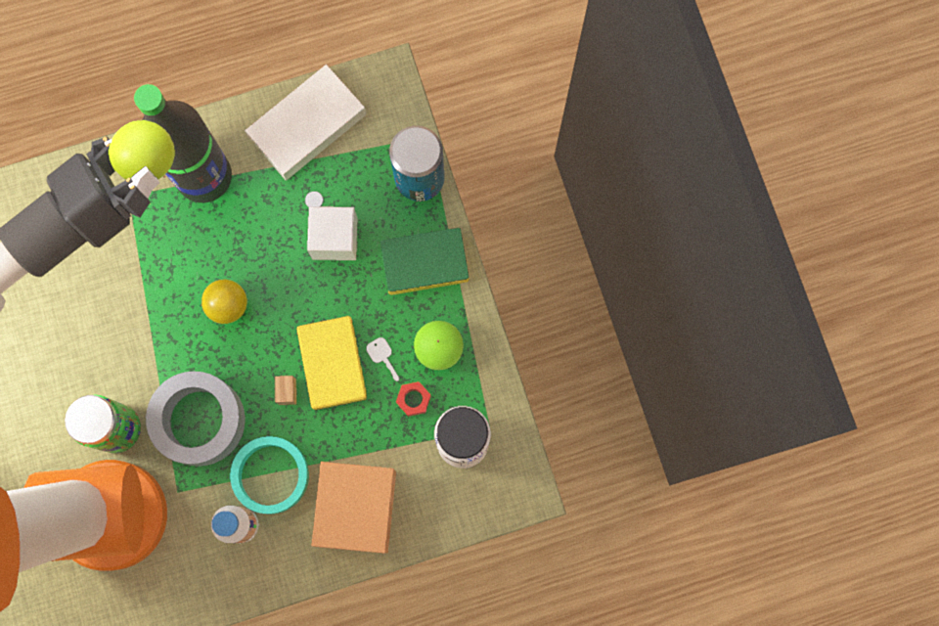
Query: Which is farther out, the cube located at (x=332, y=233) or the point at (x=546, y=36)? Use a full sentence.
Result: Measured from the camera, the farther of the cube located at (x=332, y=233) and the point at (x=546, y=36) is the point at (x=546, y=36).
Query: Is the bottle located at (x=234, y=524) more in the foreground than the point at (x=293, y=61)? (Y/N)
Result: Y.
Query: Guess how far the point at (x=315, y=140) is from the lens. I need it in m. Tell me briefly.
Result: The depth of the point at (x=315, y=140) is 1.68 m.
